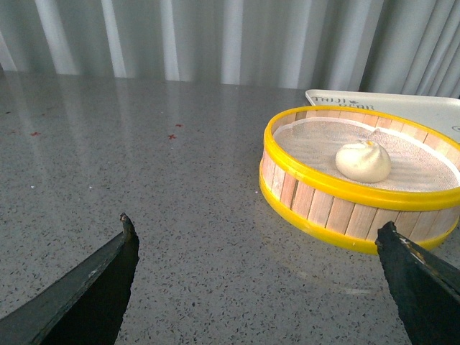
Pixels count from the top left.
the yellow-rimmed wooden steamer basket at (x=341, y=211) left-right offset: Right by 9 cm
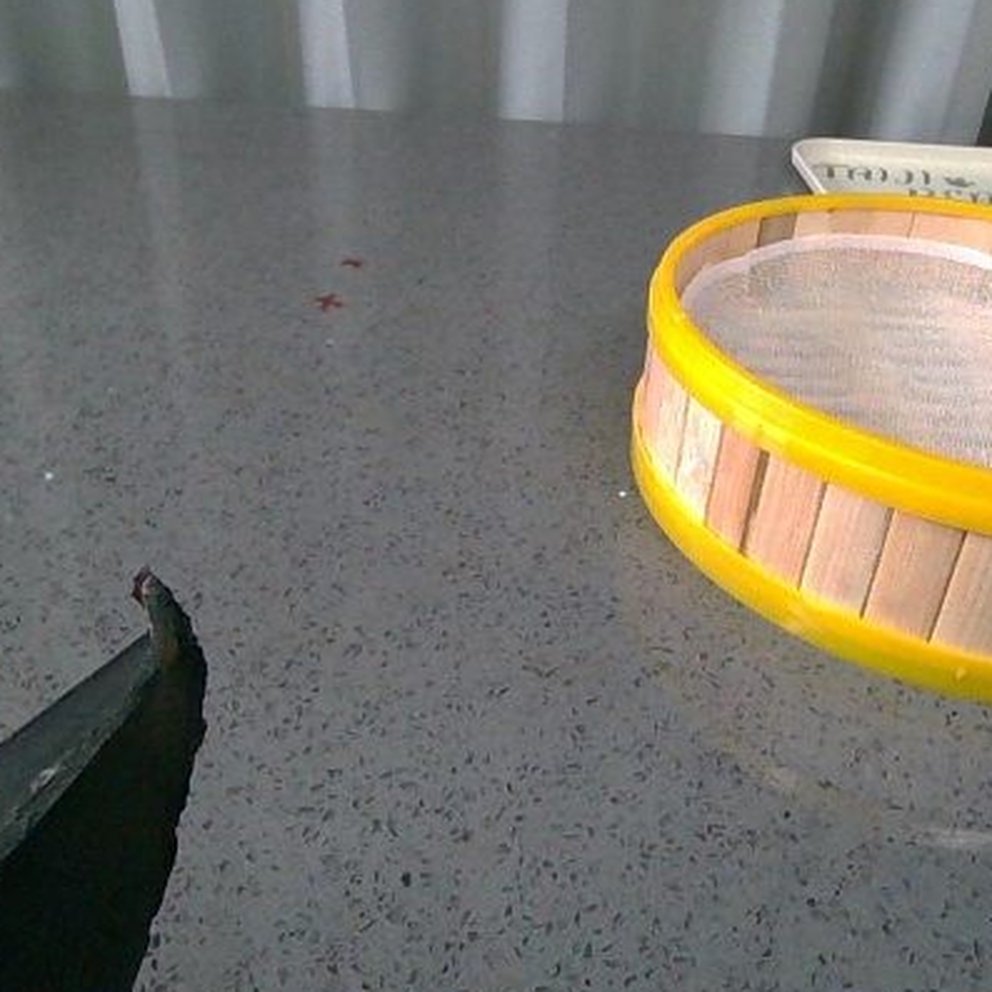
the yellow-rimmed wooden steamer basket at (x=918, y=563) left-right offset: Right by 9 cm
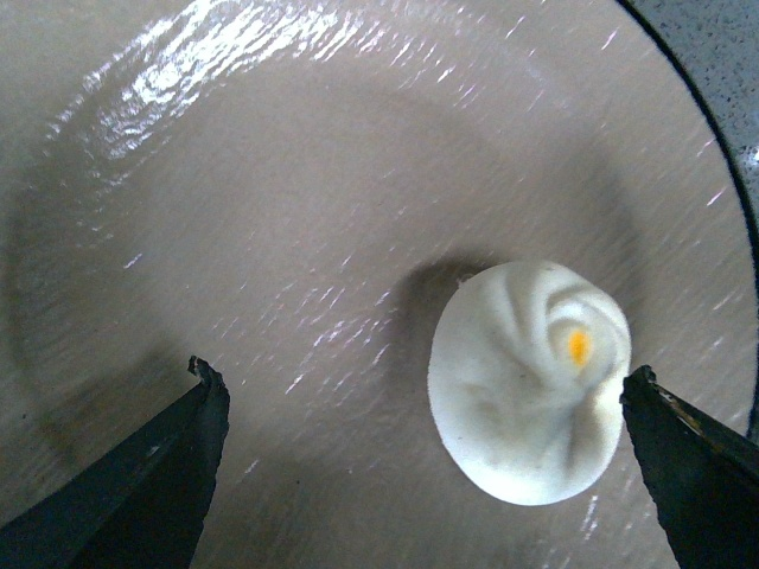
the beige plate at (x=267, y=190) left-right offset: Left by 4 cm
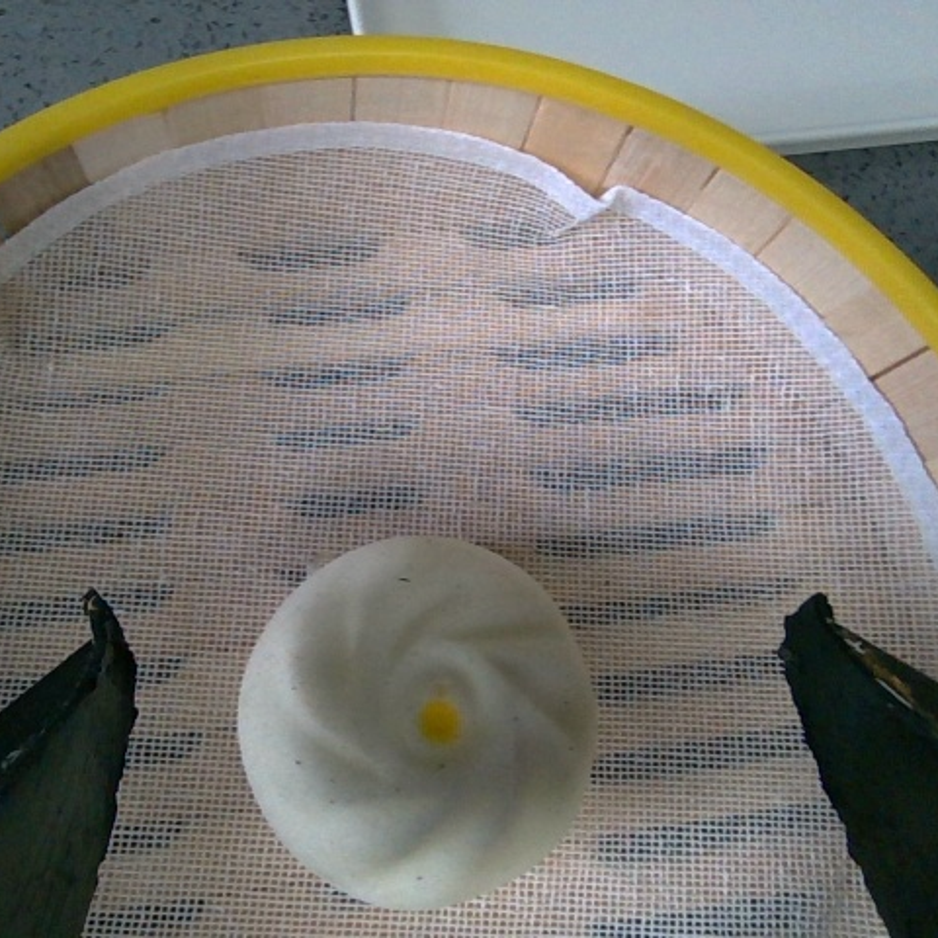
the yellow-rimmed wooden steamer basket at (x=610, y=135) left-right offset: Right by 3 cm
